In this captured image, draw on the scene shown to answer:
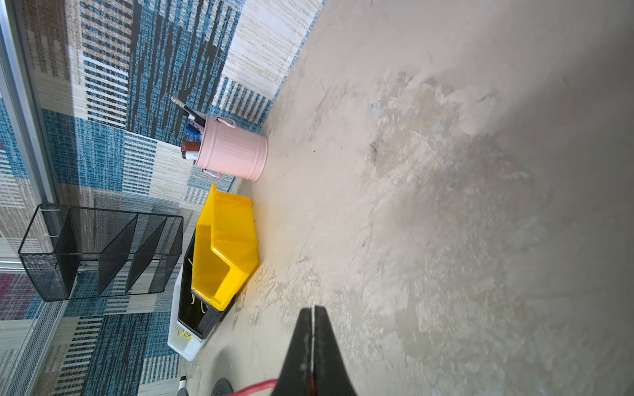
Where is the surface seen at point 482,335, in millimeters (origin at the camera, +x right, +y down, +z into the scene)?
(92, 72, 122)

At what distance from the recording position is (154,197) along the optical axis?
2.179 ft

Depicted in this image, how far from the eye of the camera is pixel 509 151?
128 millimetres

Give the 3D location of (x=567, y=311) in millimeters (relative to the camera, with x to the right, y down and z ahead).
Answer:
(114, 49, 100)

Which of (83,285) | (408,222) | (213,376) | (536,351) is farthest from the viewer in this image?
(83,285)

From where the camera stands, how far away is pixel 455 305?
5.29 inches

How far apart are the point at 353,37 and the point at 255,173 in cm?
27.1

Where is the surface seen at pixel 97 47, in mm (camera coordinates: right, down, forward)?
(-365, -234, 375)

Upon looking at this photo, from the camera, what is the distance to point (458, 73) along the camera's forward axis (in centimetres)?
16.0

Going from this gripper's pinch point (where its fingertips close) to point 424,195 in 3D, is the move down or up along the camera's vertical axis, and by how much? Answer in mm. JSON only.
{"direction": "up", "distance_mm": 50}

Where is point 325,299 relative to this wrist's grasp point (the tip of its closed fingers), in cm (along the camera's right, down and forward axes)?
(1.3, 4.9, 13.4)

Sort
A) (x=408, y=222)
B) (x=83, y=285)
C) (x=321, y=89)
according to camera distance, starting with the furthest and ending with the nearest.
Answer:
(x=83, y=285), (x=321, y=89), (x=408, y=222)

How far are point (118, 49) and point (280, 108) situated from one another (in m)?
0.288

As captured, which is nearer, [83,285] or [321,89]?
[321,89]

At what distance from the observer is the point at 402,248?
170 mm

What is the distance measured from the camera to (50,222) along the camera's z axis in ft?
1.914

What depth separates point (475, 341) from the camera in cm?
12.4

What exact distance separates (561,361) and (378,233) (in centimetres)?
11.4

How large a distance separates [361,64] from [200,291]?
411 mm

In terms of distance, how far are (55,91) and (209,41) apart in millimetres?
297

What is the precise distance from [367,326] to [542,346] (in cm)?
10.6

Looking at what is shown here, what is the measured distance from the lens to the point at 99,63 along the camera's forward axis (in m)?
0.392

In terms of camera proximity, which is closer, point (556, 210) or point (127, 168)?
point (556, 210)

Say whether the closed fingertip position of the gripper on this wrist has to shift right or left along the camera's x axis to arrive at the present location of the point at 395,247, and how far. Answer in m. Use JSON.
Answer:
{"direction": "right", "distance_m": 0.065}

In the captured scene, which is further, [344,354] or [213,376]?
[213,376]

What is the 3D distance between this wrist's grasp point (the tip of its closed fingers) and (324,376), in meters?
0.034

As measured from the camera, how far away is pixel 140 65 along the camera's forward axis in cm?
40.8
